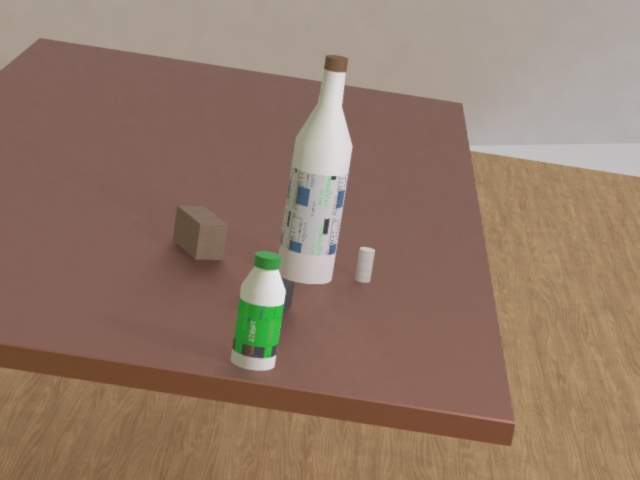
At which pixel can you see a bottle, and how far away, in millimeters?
(317, 184), 2441 millimeters

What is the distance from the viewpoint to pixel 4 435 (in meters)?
3.671

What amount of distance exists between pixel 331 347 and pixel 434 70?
15.227ft

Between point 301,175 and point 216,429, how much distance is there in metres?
1.513

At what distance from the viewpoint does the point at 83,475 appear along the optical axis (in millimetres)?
3541

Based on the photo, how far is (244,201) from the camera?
2.847 m

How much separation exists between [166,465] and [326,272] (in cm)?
126.6

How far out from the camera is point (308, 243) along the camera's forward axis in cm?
246.2

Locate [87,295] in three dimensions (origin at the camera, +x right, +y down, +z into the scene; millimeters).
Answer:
(-287, 68, 2291)

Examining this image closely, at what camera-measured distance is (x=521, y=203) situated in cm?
623.1

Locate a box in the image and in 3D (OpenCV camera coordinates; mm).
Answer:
(200,232), at (-161, -10, 2497)

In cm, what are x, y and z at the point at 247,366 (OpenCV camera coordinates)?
(-8.3, 14.4, 211.9)

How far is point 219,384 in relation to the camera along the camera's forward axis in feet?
6.841

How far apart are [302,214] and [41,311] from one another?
0.413 m

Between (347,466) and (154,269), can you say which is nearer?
(154,269)

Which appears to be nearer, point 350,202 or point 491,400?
point 491,400

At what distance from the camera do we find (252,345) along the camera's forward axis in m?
2.111

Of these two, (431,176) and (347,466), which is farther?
(347,466)

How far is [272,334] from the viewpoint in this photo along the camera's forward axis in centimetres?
211.5
